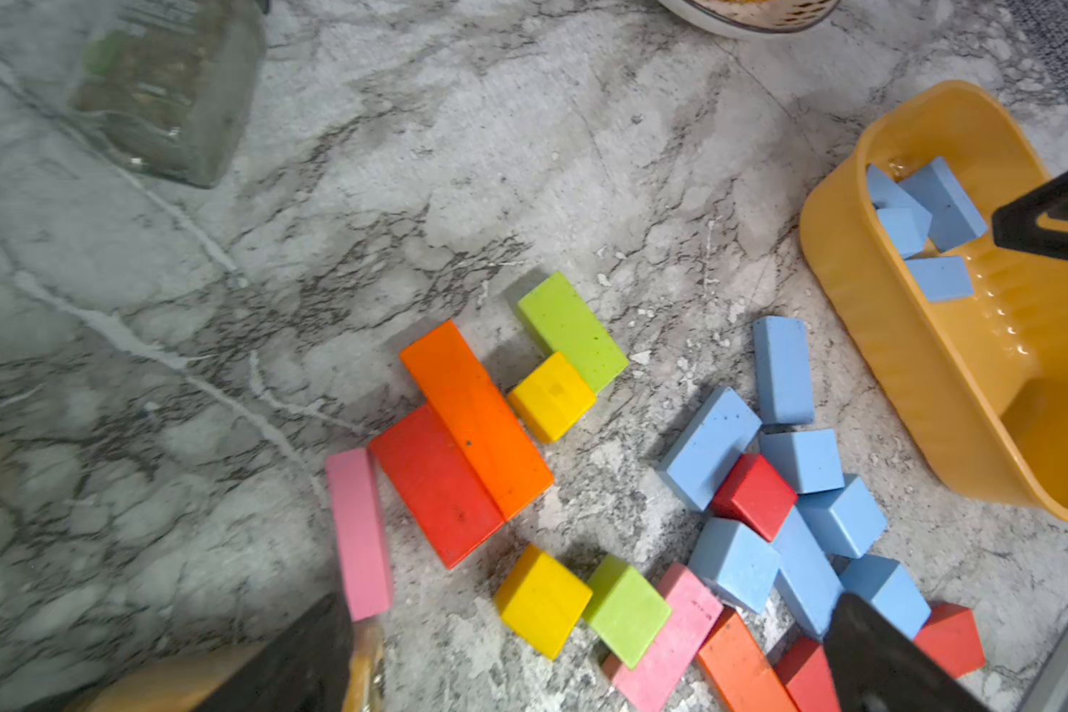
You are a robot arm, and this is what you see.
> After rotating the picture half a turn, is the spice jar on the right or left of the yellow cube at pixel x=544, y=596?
right
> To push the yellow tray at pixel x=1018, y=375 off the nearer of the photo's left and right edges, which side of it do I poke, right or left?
left
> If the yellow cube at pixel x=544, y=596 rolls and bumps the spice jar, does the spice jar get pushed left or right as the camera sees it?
left
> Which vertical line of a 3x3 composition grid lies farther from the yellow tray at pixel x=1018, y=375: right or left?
left
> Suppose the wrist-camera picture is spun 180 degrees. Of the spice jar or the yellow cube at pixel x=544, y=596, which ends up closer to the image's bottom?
the spice jar
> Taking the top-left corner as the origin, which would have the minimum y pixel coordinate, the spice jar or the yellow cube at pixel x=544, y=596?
the spice jar
